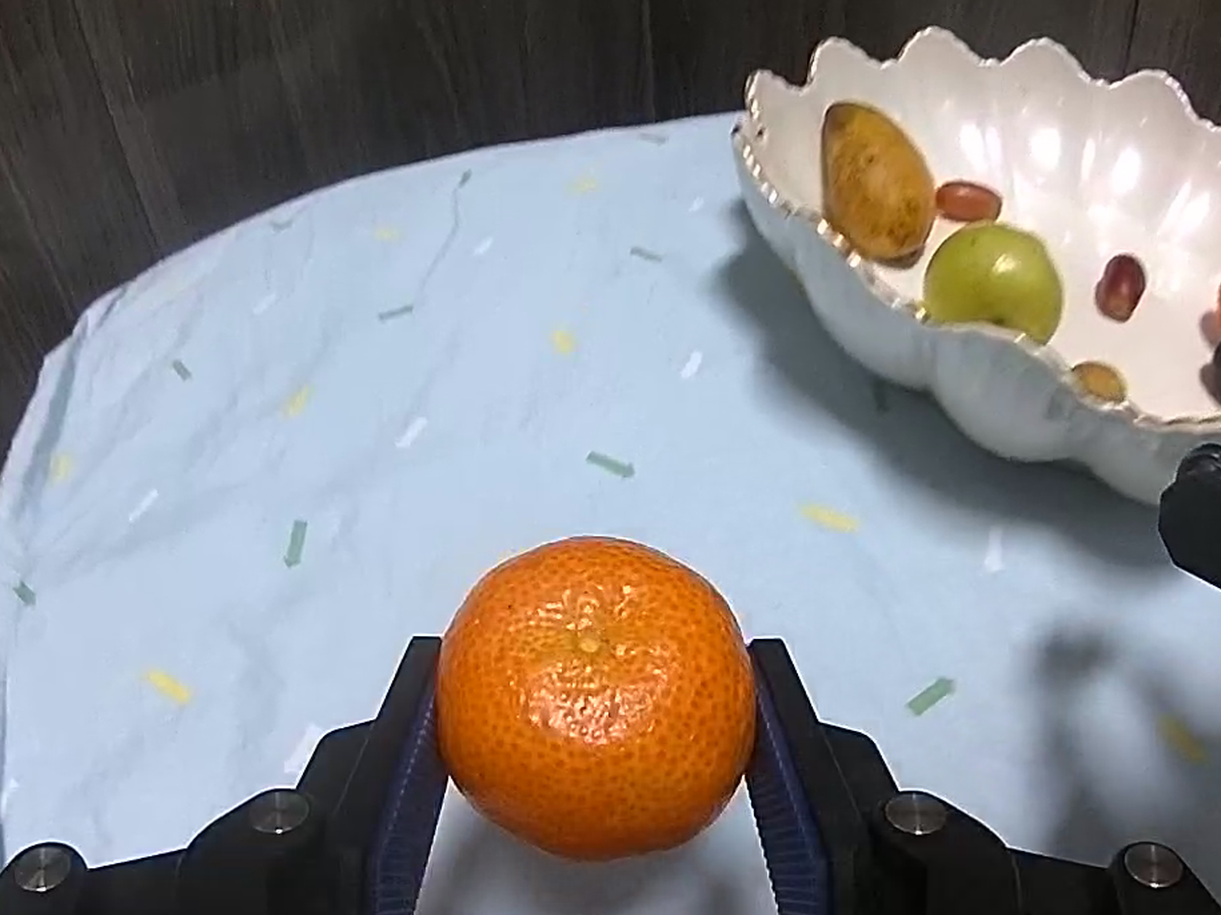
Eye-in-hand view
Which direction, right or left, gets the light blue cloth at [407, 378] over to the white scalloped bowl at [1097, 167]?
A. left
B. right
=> B
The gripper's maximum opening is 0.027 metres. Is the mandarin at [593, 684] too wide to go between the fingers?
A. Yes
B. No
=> A
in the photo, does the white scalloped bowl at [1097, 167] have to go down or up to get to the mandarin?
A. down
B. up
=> A
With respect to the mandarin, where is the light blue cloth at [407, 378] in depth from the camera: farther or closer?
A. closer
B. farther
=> B
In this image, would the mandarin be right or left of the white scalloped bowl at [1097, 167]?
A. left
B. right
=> A
